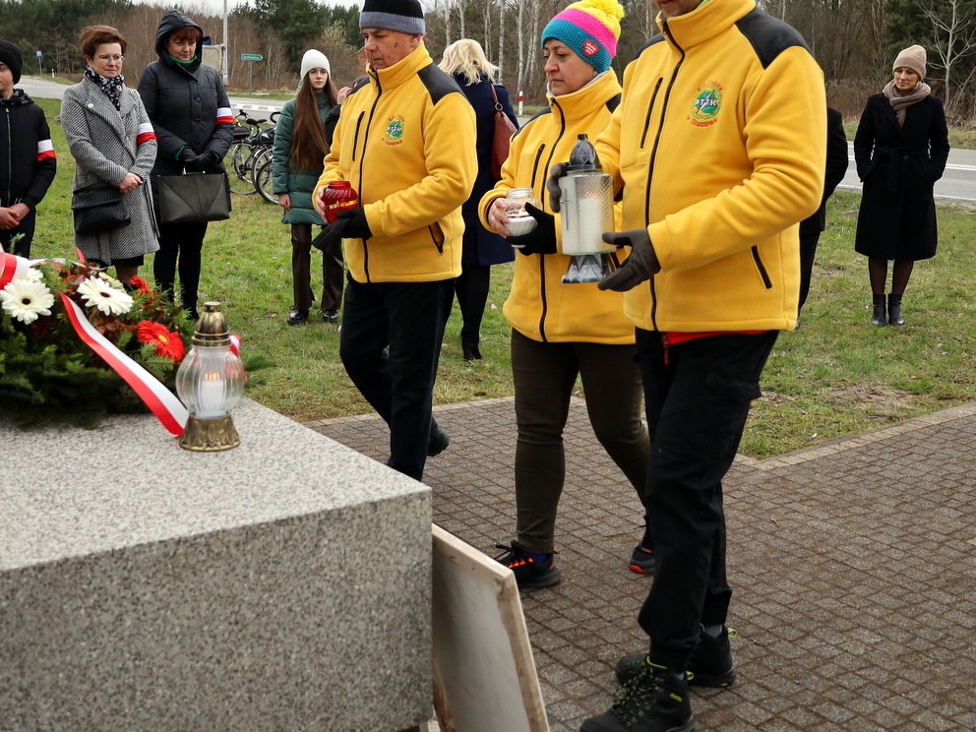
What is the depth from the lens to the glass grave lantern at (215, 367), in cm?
298.4
